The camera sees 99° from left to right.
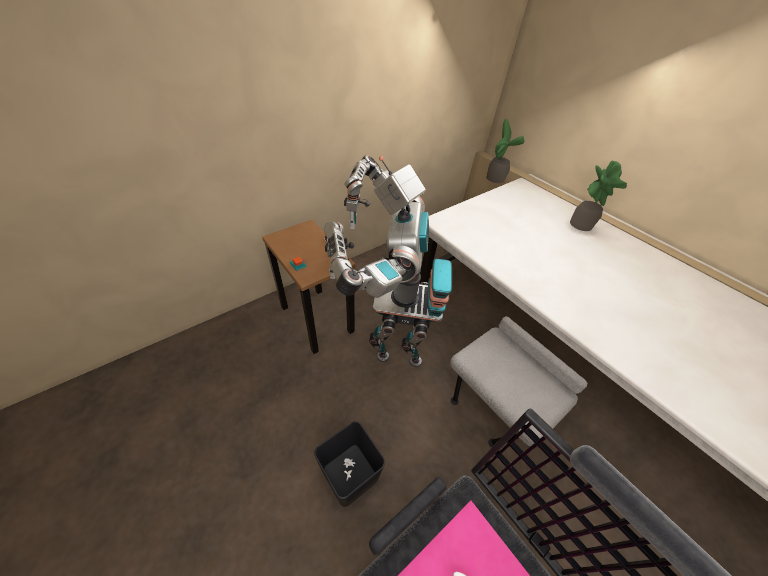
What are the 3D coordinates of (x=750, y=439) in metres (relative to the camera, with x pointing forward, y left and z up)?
(1.561, -1.759, -0.727)

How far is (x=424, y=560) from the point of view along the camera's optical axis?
1399 millimetres

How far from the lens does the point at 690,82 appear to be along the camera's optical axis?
2.159 m

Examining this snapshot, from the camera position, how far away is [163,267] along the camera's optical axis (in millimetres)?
2219

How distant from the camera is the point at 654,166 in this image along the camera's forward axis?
2.489 m

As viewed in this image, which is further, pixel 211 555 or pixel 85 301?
pixel 85 301

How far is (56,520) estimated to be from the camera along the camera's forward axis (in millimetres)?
1769

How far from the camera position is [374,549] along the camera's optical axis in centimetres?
128.2

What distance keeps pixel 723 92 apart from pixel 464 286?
7.059 ft

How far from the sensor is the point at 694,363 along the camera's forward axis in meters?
1.842

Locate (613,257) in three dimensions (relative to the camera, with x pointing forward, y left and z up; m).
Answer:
(2.457, -1.733, 0.230)

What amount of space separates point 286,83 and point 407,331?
1.969m

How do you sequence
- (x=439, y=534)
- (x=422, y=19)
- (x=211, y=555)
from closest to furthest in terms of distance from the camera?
(x=439, y=534) < (x=211, y=555) < (x=422, y=19)

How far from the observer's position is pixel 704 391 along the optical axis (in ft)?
5.655

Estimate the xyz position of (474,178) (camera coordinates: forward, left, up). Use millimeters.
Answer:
(3709, -1032, 1248)

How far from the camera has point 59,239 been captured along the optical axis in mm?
1770

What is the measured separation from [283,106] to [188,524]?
8.205 feet

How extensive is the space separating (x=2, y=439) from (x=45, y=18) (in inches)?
93.42

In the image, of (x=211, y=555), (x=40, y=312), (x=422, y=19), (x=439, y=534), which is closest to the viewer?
(x=439, y=534)

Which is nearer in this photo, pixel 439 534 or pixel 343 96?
pixel 439 534

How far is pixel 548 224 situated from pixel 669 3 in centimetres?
151.3

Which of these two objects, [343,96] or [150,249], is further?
[343,96]

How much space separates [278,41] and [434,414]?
251.1 centimetres
